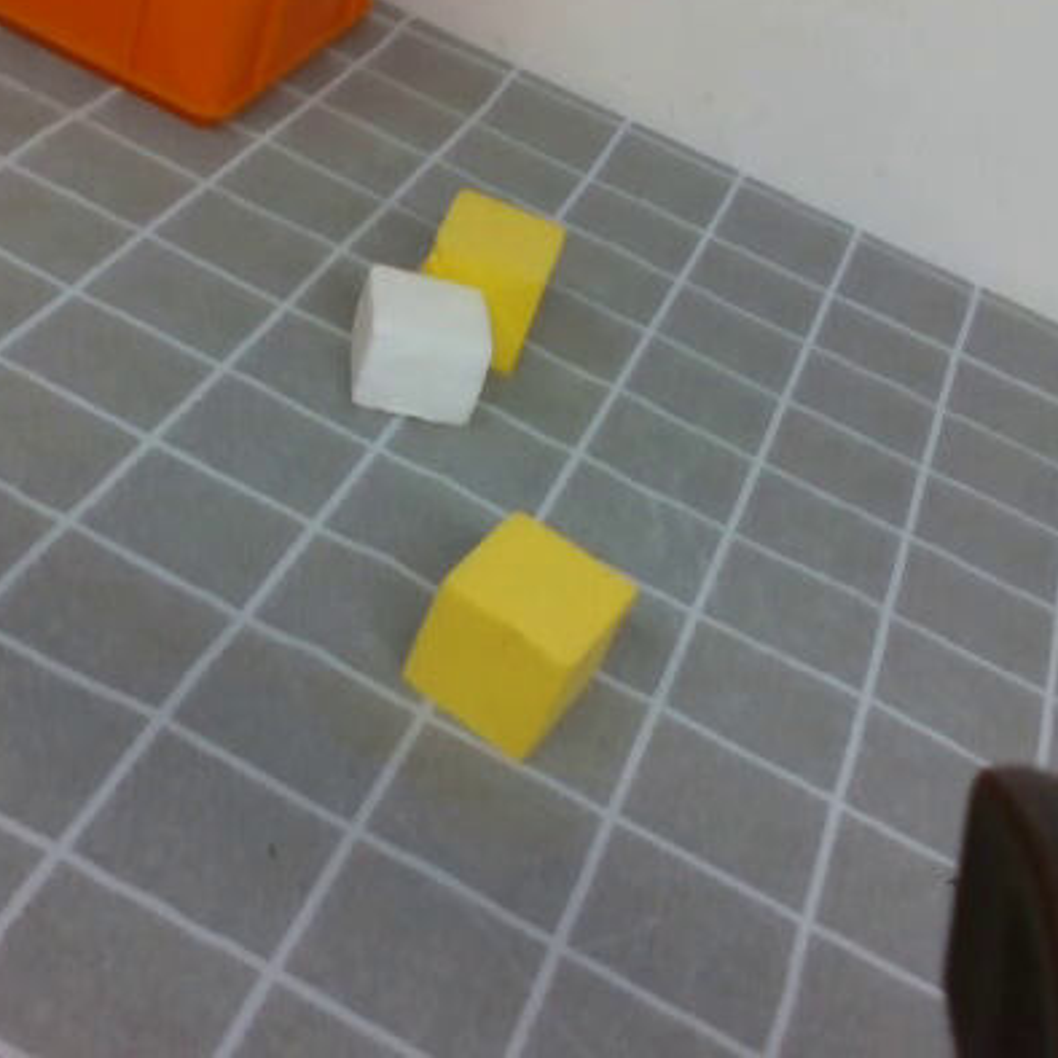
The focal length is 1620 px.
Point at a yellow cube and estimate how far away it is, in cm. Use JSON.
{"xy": [524, 616], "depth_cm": 36.1}
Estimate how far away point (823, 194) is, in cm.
62.4
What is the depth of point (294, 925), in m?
0.326
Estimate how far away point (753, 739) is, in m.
0.404
